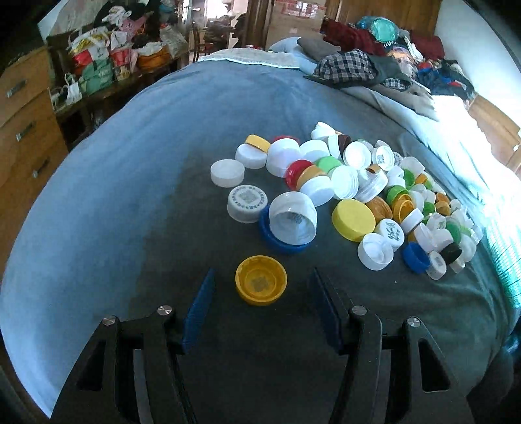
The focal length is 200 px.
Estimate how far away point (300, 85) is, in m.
0.460
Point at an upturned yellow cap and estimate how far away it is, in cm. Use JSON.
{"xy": [261, 284], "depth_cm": 11.5}
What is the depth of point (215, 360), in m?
0.086
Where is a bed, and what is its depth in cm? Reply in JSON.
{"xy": [130, 182], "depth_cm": 15.4}
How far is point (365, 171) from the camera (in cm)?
18.1
